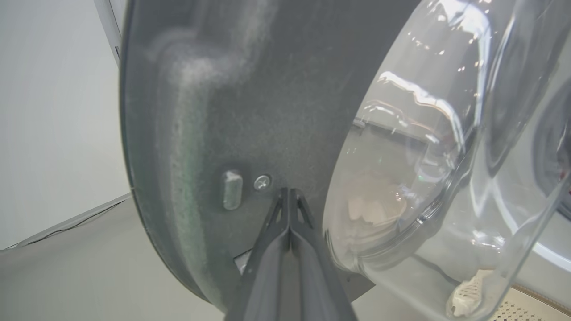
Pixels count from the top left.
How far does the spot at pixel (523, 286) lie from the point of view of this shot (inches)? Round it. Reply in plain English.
The camera sees the spot at pixel (523, 286) at a depth of 16 in.
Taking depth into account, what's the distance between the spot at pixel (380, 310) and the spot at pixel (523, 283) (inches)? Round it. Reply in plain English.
The spot at pixel (523, 283) lies at a distance from the spot at pixel (380, 310) of about 11 in.
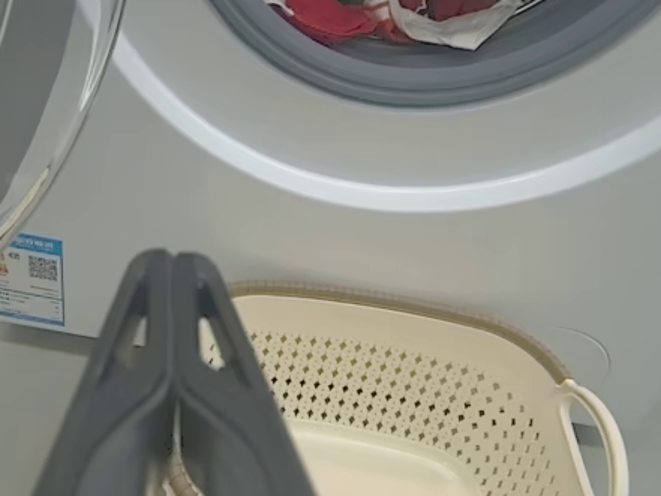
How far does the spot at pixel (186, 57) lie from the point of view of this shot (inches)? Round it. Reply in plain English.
The camera sees the spot at pixel (186, 57) at a depth of 19 in.
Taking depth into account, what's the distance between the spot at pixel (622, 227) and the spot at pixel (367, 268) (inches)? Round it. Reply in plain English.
The spot at pixel (367, 268) lies at a distance from the spot at pixel (622, 227) of about 7 in.
